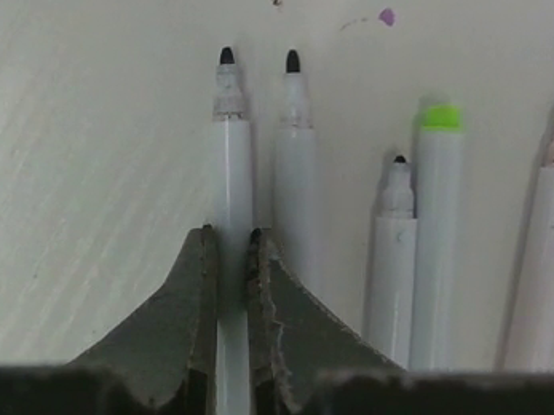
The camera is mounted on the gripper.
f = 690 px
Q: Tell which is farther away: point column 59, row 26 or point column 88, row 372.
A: point column 59, row 26
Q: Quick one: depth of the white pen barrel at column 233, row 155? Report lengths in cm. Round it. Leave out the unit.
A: 15
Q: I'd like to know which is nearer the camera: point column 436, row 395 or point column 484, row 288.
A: point column 436, row 395
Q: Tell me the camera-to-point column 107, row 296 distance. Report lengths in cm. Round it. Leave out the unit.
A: 15
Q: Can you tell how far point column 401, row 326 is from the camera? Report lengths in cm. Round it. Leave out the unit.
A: 16
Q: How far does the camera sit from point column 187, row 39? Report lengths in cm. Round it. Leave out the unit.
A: 15
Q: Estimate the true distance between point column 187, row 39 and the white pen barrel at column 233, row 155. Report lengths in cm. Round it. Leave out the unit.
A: 3
